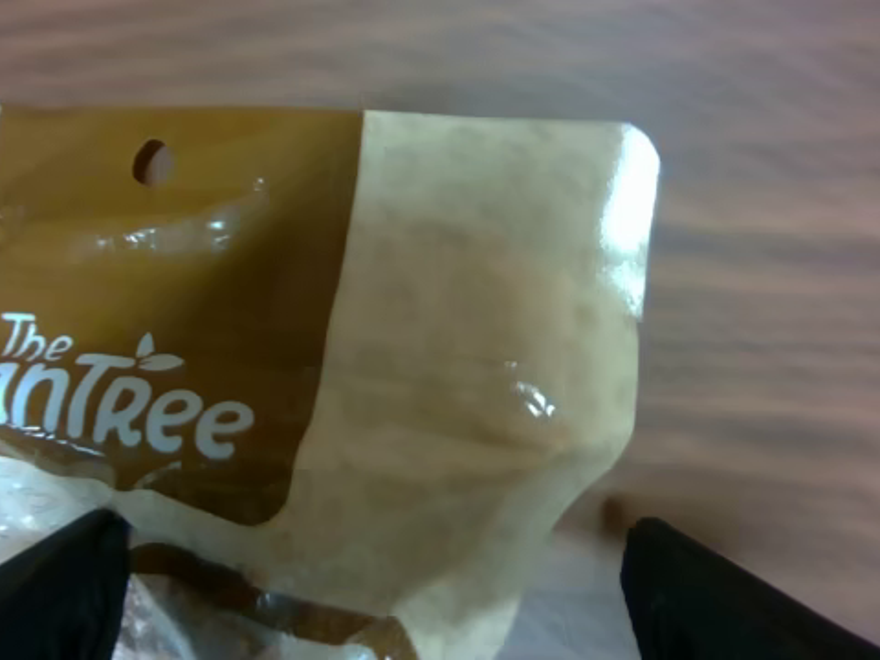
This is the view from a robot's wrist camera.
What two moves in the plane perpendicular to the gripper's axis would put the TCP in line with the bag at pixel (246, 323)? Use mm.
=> The sideways and vertical offset from the gripper's axis to the bag at pixel (246, 323) is 24 mm to the left and 27 mm up.
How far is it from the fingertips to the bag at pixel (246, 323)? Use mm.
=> I'd put it at 45 mm.
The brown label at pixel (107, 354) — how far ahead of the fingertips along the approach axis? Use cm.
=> The brown label at pixel (107, 354) is 2.5 cm ahead.
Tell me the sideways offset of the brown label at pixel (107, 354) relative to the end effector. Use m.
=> For the brown label at pixel (107, 354): 0.051 m to the left.
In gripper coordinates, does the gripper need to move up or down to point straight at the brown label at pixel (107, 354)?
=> In the gripper's own frame, pointing straight at the brown label at pixel (107, 354) requires the gripper to move up.
